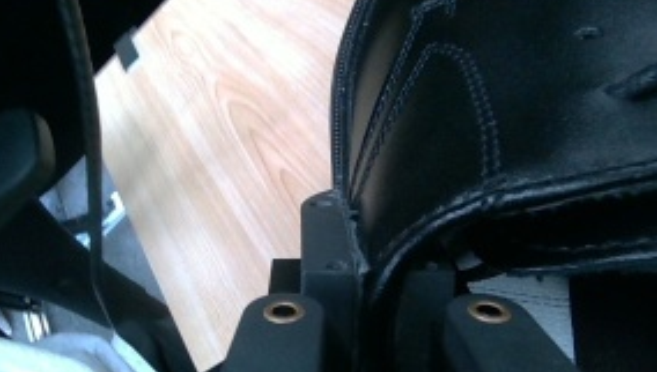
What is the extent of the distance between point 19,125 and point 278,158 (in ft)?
0.659

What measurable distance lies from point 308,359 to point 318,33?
0.353 metres

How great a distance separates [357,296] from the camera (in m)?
0.081

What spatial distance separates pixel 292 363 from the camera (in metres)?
0.062

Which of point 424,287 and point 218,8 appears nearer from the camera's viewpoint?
point 424,287

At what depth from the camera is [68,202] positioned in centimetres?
148.8

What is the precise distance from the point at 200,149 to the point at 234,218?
0.076m

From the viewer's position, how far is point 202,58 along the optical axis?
0.442m

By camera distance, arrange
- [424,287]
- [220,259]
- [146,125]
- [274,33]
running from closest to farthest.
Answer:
[424,287] < [220,259] < [274,33] < [146,125]

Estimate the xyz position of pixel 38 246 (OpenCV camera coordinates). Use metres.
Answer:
(-0.254, 0.053, 0.428)

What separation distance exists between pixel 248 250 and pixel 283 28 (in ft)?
0.603

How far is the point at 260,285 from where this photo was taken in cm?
32.7

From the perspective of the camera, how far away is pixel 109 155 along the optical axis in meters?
0.453

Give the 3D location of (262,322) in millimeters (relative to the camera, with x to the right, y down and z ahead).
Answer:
(-9, 20, 71)

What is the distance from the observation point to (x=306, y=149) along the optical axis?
1.152ft

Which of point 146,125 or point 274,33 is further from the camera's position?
point 146,125

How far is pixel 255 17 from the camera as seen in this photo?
42.9 centimetres

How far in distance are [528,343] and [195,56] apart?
0.429m

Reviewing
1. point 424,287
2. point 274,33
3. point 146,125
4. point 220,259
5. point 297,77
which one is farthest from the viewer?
point 146,125

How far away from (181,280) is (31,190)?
12.6cm

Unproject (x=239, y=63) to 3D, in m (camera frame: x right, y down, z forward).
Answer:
(-0.074, -0.101, 0.417)

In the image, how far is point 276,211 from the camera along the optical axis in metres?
0.343

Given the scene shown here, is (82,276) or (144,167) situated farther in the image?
(82,276)
